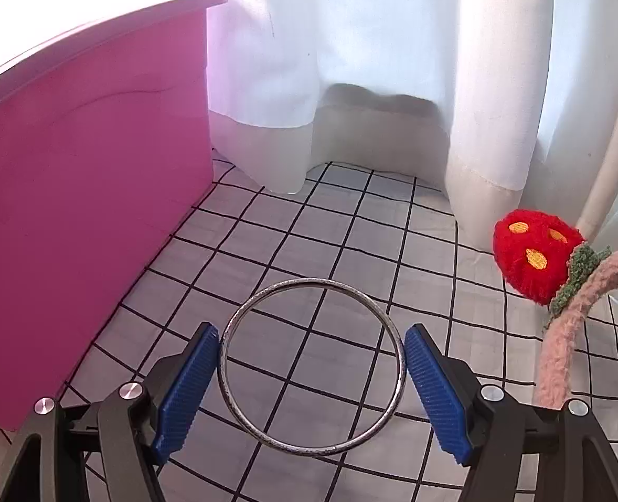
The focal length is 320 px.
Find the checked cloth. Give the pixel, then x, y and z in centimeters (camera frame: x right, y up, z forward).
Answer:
[327,220], at (1.6, 2.7, 27.9)

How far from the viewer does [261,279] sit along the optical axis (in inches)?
9.33

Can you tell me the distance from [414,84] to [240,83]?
15.9 cm

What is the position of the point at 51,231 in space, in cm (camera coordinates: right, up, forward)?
(-13.9, 1.0, 13.3)

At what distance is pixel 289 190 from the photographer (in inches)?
11.94

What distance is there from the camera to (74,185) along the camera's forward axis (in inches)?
5.51

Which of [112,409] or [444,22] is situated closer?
[112,409]

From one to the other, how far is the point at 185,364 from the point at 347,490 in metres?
0.126

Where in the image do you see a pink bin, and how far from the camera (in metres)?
(50,209), 0.127 metres

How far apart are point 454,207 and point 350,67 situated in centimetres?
16.7

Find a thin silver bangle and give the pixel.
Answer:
[312,367]

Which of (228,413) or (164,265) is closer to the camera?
(228,413)

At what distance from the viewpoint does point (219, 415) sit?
0.555 feet

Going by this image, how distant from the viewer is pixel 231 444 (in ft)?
0.518

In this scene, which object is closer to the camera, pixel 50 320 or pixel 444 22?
pixel 50 320

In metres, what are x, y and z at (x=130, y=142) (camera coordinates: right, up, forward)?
(-0.113, 0.068, 0.173)

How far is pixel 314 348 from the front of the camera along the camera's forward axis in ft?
0.661

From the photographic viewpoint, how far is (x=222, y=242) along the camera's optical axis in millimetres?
261

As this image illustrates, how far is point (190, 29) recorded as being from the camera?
0.173 m

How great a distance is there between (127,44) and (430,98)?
0.256 m
